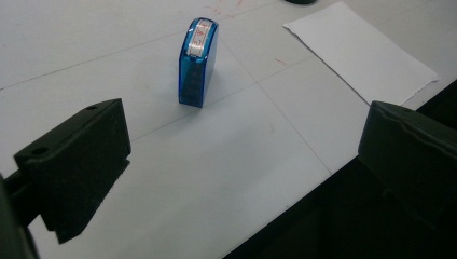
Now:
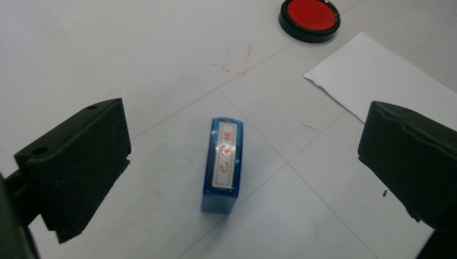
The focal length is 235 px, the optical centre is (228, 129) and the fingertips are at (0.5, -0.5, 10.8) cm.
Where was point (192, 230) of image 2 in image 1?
[170, 113]
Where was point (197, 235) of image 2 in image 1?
[174, 118]
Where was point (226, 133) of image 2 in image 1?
[200, 31]
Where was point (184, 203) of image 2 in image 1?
[167, 95]
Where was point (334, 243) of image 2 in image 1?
[285, 141]
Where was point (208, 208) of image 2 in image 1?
[185, 102]
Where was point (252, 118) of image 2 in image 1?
[233, 48]
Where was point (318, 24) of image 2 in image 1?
out of view
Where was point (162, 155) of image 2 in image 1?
[153, 62]
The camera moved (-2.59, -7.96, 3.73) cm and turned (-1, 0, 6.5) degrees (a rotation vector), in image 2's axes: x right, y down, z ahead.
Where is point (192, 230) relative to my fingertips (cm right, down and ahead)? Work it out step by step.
Same point in image 1: (170, 113)
Lens distortion: small
With the camera's turn undone = (170, 113) rotated by (1, 0, -6.5) degrees = (168, 116)
Shift in y = 116 - 230 = -114 px
Pixels from centre = 116 - 129 = -13 px
Depth = (focal length × move down - pixels from centre × move ahead) / shift = (235 × (-7.96) - (-13) × 3.73) / (-114) = (-1870.6 - (-48.49)) / (-114) = -1822.11 / (-114) = 16.0 cm
Right of the camera = (x - centre x) × depth / focal length = (192 - 228) × 16.0 / 235 = -2.5 cm
Down from the camera = (y - centre y) × depth / focal length = (230 - 129) × 16.0 / 235 = 6.9 cm
Offset = (right, down, depth) - fingertips = (-2.5, 6.9, 16.0) - (0.5, -0.5, 10.8) = (-3.0, 7.4, 5.2) cm
Would closing now pinch that exact spot? no
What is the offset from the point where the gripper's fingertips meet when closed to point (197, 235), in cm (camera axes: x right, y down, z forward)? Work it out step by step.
Same point in image 1: (174, 118)
Lens distortion: small
With the camera's turn undone = (174, 118) rotated by (1, 0, -6.5) degrees = (173, 120)
Shift in y = 120 - 235 = -115 px
Pixels from centre = 120 - 129 = -9 px
Depth = (focal length × move down - pixels from centre × move ahead) / shift = (235 × (-7.96) - (-9) × 3.73) / (-115) = (-1870.6 - (-33.57)) / (-115) = -1837.03 / (-115) = 16.0 cm
Right of the camera = (x - centre x) × depth / focal length = (197 - 228) × 16.0 / 235 = -2.1 cm
Down from the camera = (y - centre y) × depth / focal length = (235 - 129) × 16.0 / 235 = 7.2 cm
Offset = (right, down, depth) - fingertips = (-2.1, 7.2, 16.0) - (0.5, -0.5, 10.8) = (-2.6, 7.7, 5.2) cm
Would closing now pinch that exact spot? no
